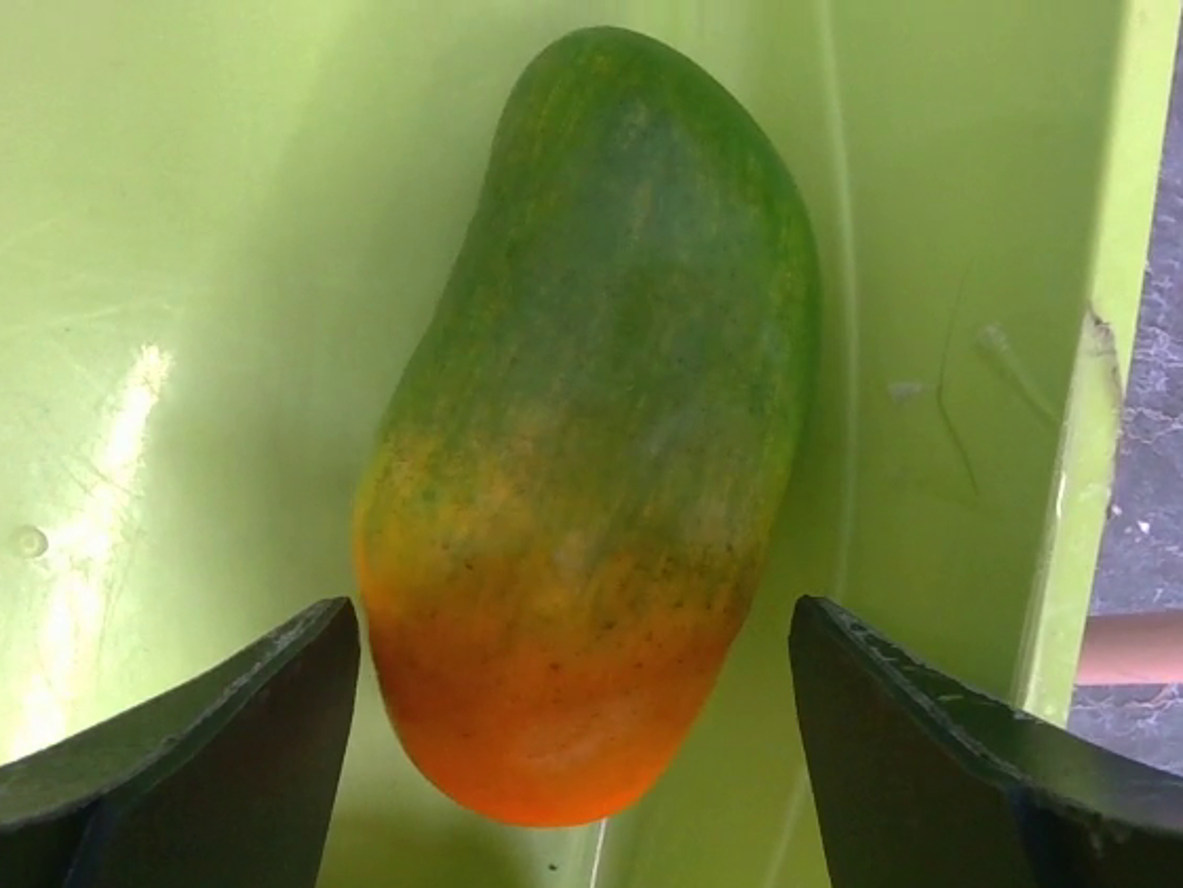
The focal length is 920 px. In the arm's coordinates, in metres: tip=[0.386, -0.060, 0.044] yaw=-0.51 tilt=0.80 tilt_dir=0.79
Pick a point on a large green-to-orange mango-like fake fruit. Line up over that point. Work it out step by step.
Large green-to-orange mango-like fake fruit: at (574, 484)
Where the gripper would land: (573, 622)
Error right in the picture ≈ -0.007 m
Error up in the picture ≈ 0.025 m
Picture right, in the arm's axes = (cos(yaw), sin(yaw)) = (cos(-0.51), sin(-0.51)) = (0.873, -0.488)
Picture up, in the arm's axes = (-sin(yaw), cos(yaw)) = (0.488, 0.873)
Move = error right * picture right + error up * picture up = -0.007 * (0.873, -0.488) + 0.025 * (0.488, 0.873) = (0.006, 0.025) m
Target = tip + move = (0.386, -0.060) + (0.006, 0.025) = (0.392, -0.035) m
Length of the move = sqrt(0.006^2 + 0.025^2) = 0.026 m
Lined up to begin with (within 0.02 m)? 0.026 >= 0.02, so no
